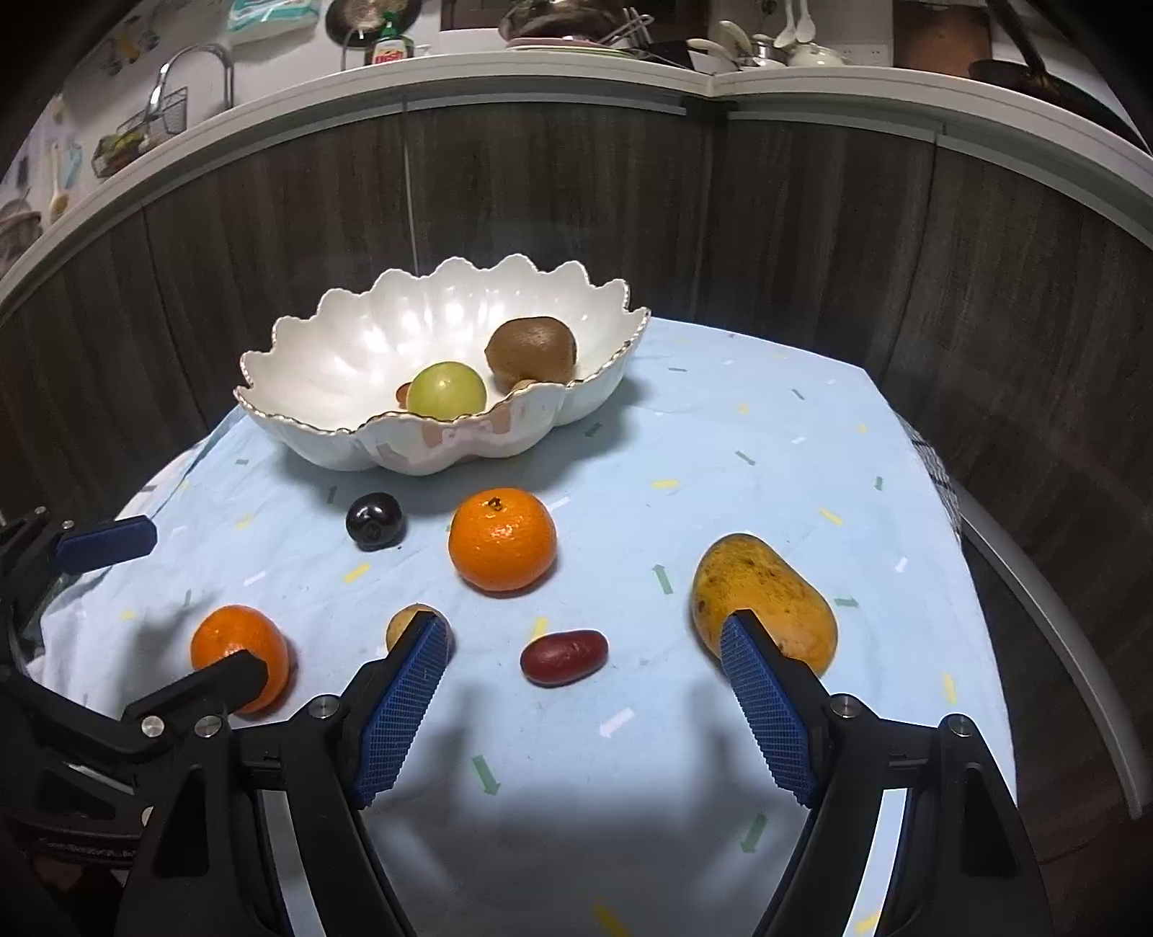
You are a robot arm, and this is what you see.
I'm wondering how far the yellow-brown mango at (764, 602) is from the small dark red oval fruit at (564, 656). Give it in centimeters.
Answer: 7.4 cm
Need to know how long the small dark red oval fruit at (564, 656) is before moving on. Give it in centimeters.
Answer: 3.3 cm
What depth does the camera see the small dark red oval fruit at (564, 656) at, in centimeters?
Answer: 15.4 cm
